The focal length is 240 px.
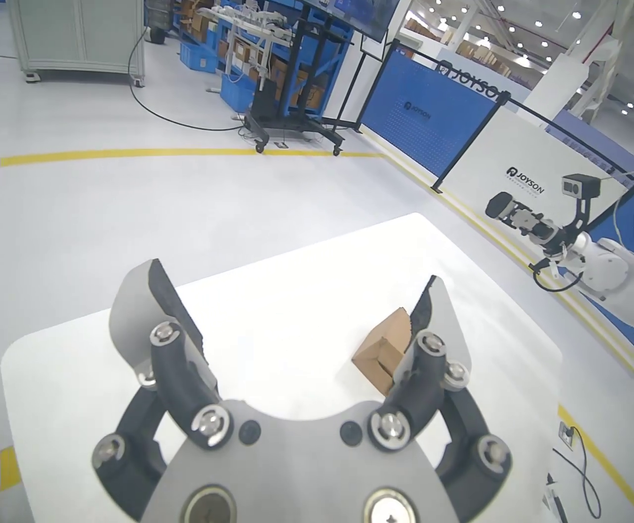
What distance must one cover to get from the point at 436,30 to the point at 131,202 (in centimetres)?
567.2

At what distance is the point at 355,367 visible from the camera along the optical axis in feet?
1.180

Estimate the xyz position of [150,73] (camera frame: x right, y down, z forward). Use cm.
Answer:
(-167.0, -211.5, 243.8)

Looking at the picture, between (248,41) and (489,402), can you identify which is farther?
(248,41)

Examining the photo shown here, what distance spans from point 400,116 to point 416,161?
0.636m

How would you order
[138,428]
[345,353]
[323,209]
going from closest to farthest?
[138,428], [345,353], [323,209]

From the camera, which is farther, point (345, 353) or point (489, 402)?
point (489, 402)

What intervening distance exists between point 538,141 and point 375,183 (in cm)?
154.3

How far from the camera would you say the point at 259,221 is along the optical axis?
56.32 inches

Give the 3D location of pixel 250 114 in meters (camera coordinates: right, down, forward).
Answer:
(-0.460, -1.338, 2.055)

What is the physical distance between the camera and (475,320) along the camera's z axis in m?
0.546

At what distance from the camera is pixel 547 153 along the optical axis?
6.596ft

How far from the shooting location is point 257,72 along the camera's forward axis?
230.8 centimetres

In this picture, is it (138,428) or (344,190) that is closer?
(138,428)

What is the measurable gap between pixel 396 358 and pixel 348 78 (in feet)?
11.402

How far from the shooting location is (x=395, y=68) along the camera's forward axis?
288.3 centimetres

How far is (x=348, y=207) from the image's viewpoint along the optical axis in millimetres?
1911

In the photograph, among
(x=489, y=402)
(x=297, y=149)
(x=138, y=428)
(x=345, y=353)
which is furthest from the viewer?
(x=297, y=149)

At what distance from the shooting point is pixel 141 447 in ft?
0.214

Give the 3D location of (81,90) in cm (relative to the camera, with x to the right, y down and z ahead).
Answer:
(-178.7, -141.3, 173.1)

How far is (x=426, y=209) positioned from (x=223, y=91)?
255.9 cm

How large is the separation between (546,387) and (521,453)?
0.219 metres

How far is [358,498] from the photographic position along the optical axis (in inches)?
1.82
